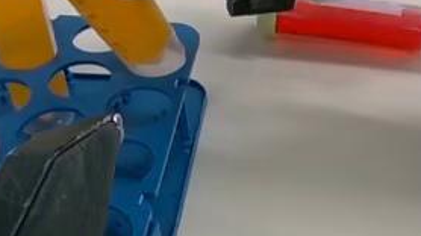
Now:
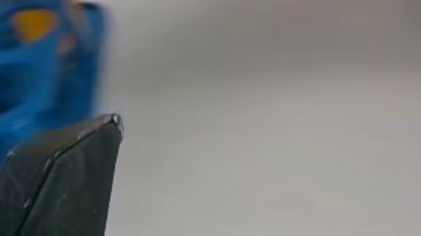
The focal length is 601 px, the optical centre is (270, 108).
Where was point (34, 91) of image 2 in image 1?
[146, 170]
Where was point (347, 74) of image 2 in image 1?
[419, 197]
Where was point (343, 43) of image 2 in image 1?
[418, 164]
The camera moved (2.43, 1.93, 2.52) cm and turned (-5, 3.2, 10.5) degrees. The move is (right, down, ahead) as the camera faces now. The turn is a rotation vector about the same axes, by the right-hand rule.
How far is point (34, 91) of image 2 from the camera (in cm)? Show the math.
Match in image 1: (146, 170)
Lens distortion: small
Corrected for the turn = (146, 170) rotated by (5, -3.2, -10.5) degrees = (120, 143)
Shift in x = 120 - 34 = 86 px
Pixels from centre = 120 - 270 = -150 px
Depth = (focal length × move right - pixels from centre × move ahead) / shift = (601 × 2.43 - (-150) × 2.52) / 86 = (1460.43 - (-378)) / 86 = 1838.43 / 86 = 21.4 cm
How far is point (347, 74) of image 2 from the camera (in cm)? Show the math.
Match in image 1: (419, 197)
Lens distortion: small
Corrected for the turn = (419, 197) rotated by (5, -3.2, -10.5) degrees = (392, 119)
Shift in x = 392 - 347 = 45 px
Pixels from centre = 392 - 270 = 122 px
Depth = (focal length × move right - pixels from centre × move ahead) / shift = (601 × 2.43 - 122 × 2.52) / 45 = (1460.43 - 307.44) / 45 = 1152.99 / 45 = 25.6 cm
